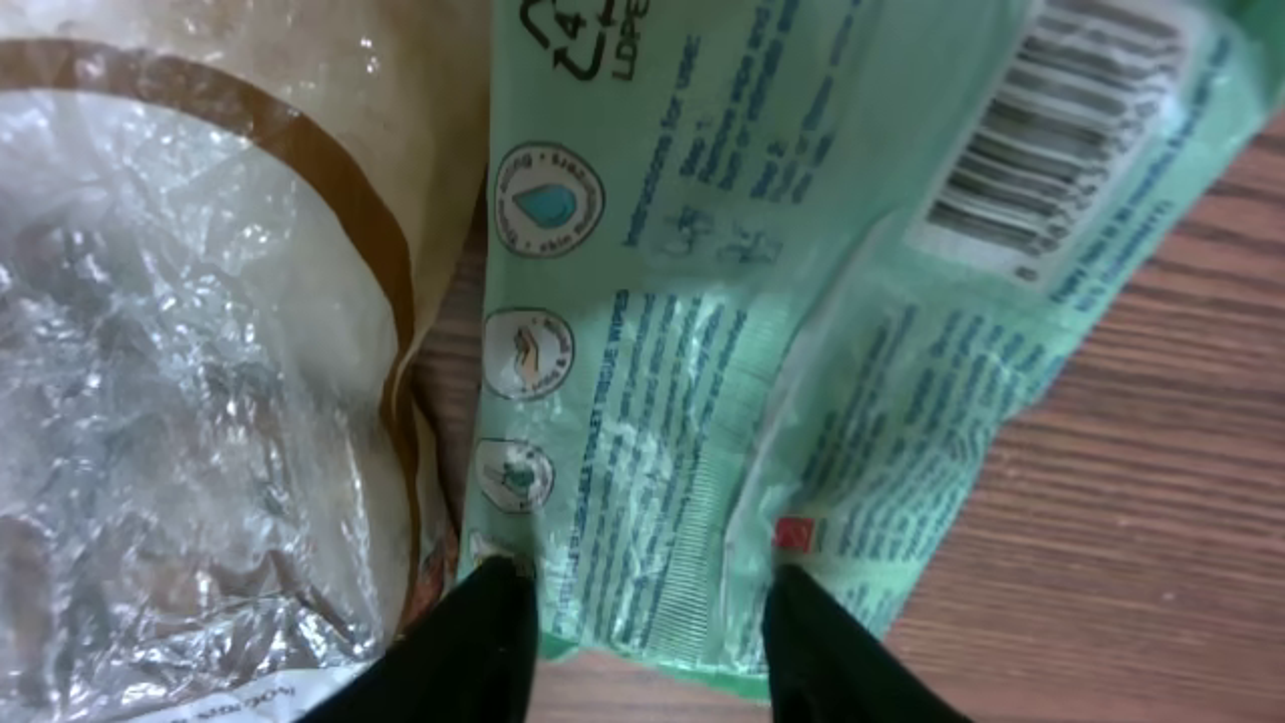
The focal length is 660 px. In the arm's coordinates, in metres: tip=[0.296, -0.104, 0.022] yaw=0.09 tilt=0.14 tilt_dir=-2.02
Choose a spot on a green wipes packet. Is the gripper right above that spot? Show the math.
Green wipes packet: at (840, 197)
Going straight down, the gripper lands at: (640, 573)
Gap right in the image ~ 0.021 m
Gap up in the image ~ 0.057 m
Image right, in the arm's axes = (cos(yaw), sin(yaw)) = (cos(0.09), sin(0.09)) = (0.996, 0.090)
Image up, in the arm's axes = (-sin(yaw), cos(yaw)) = (-0.090, 0.996)
Move = gap right * image right + gap up * image up = 0.021 * (0.996, 0.090) + 0.057 * (-0.090, 0.996) = (0.016, 0.059) m
Goal = tip + move = (0.296, -0.104) + (0.016, 0.059) = (0.312, -0.045) m
Distance to move = sqrt(0.016**2 + 0.059**2) = 0.061 m
Lined up (within 0.02 m)? 0.061 >= 0.02, so no
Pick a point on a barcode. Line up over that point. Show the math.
Barcode: at (1095, 71)
Going straight down, the gripper lands at: (640, 573)
Gap right in the image ~ 0.043 m
Gap up in the image ~ 0.070 m
Image right, in the arm's axes = (cos(yaw), sin(yaw)) = (cos(0.09), sin(0.09)) = (0.996, 0.090)
Image up, in the arm's axes = (-sin(yaw), cos(yaw)) = (-0.090, 0.996)
Move = gap right * image right + gap up * image up = 0.043 * (0.996, 0.090) + 0.070 * (-0.090, 0.996) = (0.037, 0.074) m
Goal = tip + move = (0.296, -0.104) + (0.037, 0.074) = (0.333, -0.030) m
Distance to move = sqrt(0.037**2 + 0.074**2) = 0.083 m
Lined up already (within 0.02 m)? 0.083 >= 0.02, so no
